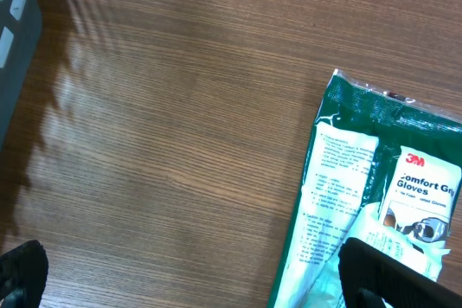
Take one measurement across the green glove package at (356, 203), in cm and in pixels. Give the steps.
Real size ≈ 12.9 cm
Edges: (299, 189), (449, 227)
Apparent size = √((449 − 299)² + (227 − 189)²) = 155 px
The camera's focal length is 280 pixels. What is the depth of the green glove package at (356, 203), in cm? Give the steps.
Depth = focal length × real size / apparent size = 280 × 12.9 / 155 = 23.3 cm
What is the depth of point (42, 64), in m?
0.245
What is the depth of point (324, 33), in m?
0.254
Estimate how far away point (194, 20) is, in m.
0.252
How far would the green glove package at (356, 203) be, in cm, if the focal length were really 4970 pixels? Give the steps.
Depth = focal length × real size / apparent size = 4970 × 12.9 / 155 = 413.6 cm
